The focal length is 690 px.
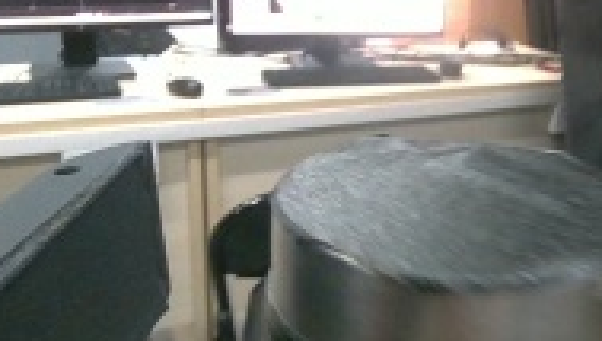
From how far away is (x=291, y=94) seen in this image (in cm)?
156.4

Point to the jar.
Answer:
[453, 323]

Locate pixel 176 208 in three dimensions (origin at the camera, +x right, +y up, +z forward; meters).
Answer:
(-0.242, -0.075, 1.480)

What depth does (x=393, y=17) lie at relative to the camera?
1.803m

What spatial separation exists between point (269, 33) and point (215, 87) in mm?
238

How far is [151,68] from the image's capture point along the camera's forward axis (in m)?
1.753

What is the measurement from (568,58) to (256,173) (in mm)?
734

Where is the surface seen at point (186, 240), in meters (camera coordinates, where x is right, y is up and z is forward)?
(-0.226, -0.141, 1.503)

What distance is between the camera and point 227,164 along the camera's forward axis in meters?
1.486

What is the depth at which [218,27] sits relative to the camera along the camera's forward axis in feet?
5.673

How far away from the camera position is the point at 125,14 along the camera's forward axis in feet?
5.502

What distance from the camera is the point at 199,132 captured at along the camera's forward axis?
1.441 meters

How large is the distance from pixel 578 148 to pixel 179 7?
99.9 cm

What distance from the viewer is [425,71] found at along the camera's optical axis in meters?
1.773
